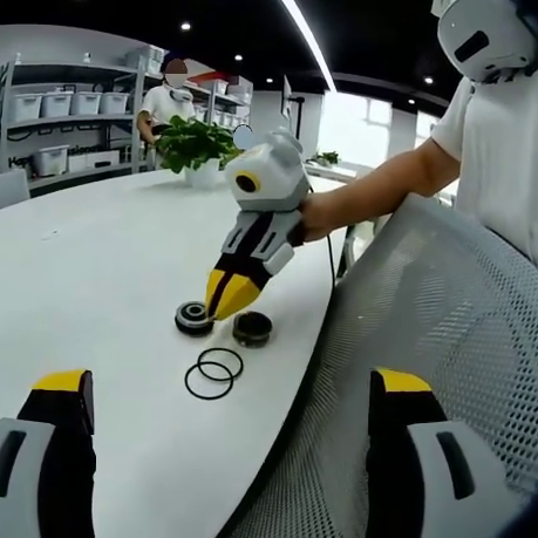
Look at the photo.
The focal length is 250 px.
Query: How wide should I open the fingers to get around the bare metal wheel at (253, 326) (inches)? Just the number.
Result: 1.6
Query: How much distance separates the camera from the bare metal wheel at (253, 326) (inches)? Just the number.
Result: 10.2
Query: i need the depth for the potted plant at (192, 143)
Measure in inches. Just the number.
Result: 34.6
